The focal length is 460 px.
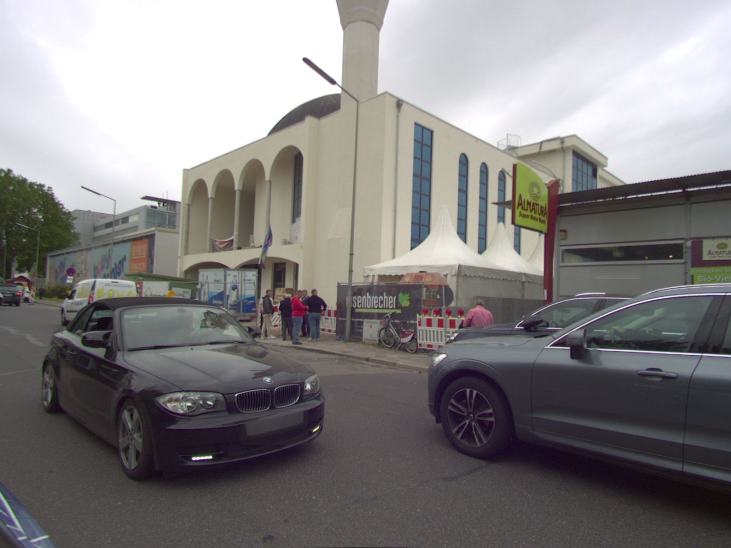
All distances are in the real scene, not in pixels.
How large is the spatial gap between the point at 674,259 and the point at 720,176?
2.47 m

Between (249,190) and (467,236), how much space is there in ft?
72.2

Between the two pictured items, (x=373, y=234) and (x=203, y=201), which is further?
(x=203, y=201)

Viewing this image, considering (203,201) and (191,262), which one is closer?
(191,262)

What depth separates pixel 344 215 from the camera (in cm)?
2443

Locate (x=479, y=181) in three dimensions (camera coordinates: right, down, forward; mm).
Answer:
(7340, -5845, 29474)

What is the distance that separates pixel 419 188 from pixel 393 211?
275 centimetres

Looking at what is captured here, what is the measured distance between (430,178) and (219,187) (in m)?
22.5

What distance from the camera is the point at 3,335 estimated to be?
13.6 metres

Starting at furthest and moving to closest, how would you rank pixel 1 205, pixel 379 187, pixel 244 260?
1. pixel 1 205
2. pixel 244 260
3. pixel 379 187

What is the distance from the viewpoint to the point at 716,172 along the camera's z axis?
12.7 m

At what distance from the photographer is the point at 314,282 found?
2653cm

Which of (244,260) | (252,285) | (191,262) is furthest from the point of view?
(191,262)

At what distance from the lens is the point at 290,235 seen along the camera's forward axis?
31196mm

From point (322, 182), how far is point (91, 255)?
154ft

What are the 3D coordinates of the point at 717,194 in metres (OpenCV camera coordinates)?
(9.88, -2.16, 12.84)

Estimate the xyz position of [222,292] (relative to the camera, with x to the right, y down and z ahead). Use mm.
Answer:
(-6531, 824, 20831)

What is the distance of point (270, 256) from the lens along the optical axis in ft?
95.8

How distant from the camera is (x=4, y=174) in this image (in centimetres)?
7807

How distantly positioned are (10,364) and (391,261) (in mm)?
14430

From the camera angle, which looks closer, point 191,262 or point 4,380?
point 4,380

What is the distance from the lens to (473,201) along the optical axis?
28924 mm

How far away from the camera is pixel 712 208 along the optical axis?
12.9 metres
